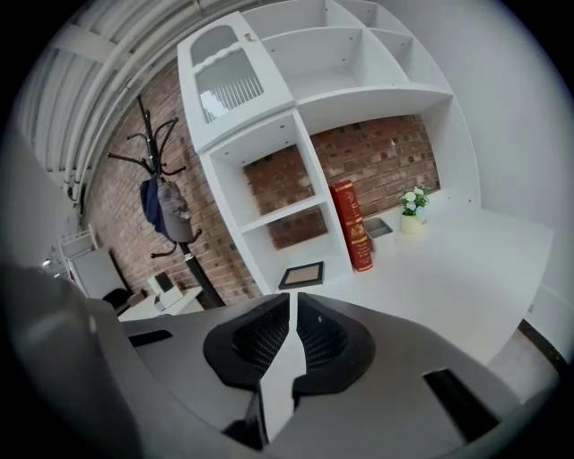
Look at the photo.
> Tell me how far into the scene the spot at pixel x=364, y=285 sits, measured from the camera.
12.9 inches
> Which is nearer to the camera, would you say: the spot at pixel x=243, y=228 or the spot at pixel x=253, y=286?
the spot at pixel x=243, y=228
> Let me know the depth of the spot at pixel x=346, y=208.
13.3 inches
